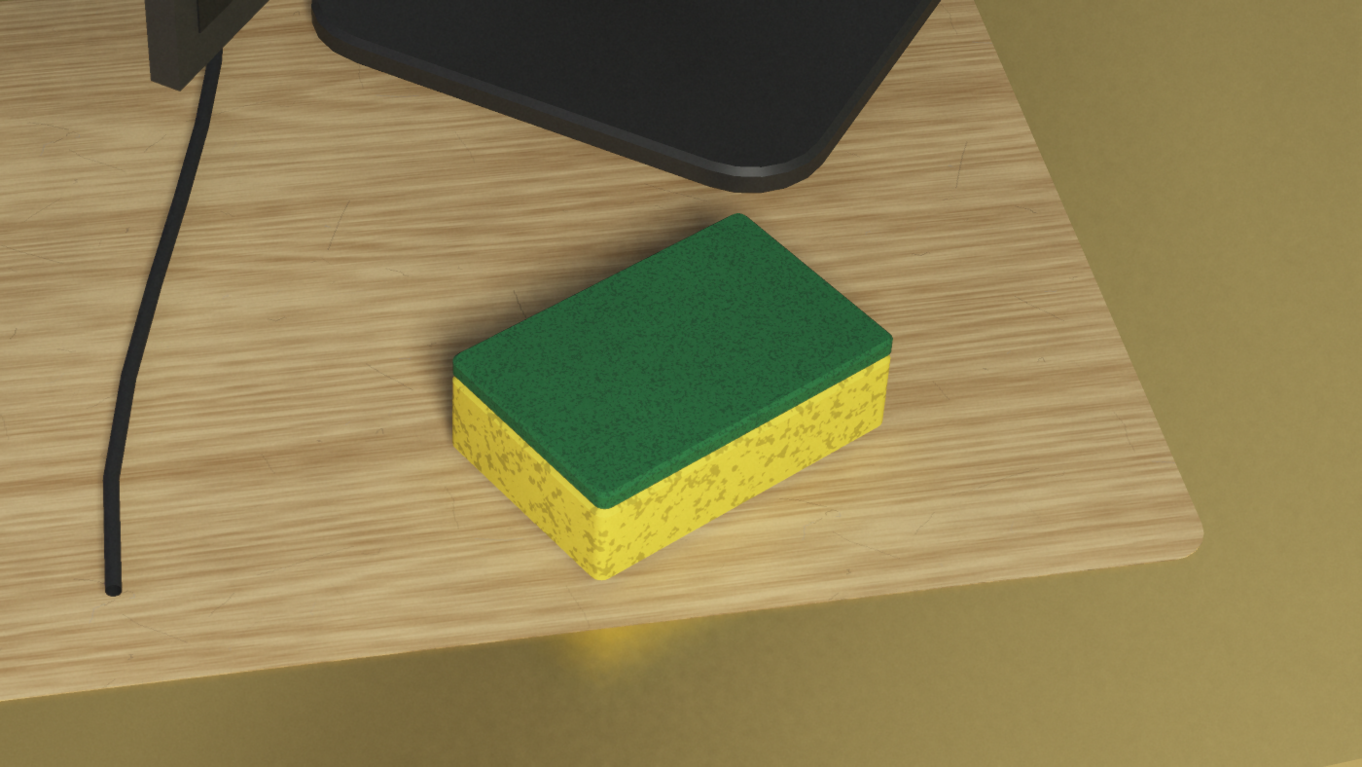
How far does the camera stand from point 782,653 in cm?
85.0

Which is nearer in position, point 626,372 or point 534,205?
point 626,372

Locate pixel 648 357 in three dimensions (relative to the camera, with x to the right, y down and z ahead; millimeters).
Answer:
(-9, -7, 877)

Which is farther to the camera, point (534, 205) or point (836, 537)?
point (534, 205)

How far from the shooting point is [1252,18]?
1.05m

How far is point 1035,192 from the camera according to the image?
0.98 meters

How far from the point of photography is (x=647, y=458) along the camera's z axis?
0.85m

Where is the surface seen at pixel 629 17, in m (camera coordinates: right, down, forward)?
(-0.016, -0.112, 1.020)

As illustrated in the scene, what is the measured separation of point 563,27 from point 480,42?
0.087 feet

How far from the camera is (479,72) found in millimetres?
997

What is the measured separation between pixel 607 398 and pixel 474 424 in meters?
0.04

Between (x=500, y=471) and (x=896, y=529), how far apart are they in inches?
4.16

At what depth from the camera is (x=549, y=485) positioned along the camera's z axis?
33.82 inches

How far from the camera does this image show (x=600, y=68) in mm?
1002

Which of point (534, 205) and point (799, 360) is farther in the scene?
point (534, 205)

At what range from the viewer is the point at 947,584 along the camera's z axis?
0.87m

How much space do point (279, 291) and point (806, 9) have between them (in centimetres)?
19.7

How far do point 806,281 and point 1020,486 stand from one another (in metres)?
0.08

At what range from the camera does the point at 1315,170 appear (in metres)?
1.00

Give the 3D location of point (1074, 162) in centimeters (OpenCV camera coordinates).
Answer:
(11.7, -6.6, 99.7)

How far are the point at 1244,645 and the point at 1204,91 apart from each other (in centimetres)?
22.9
